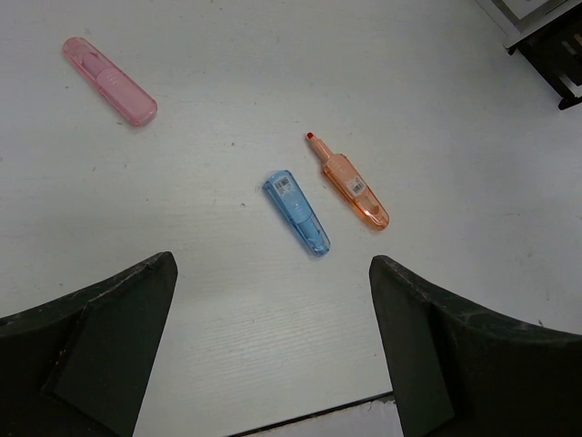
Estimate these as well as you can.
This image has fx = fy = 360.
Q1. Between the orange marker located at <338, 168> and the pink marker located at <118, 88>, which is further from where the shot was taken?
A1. I think the orange marker.

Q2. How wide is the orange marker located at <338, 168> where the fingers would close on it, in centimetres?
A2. Roughly 2.7 cm.

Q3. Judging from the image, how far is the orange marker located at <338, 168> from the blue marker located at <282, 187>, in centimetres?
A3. Estimated: 6.0 cm.

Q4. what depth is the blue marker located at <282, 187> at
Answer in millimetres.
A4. Its depth is about 315 mm.

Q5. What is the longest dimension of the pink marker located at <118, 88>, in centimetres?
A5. About 8.7 cm, I think.

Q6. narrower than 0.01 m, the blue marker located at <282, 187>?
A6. No

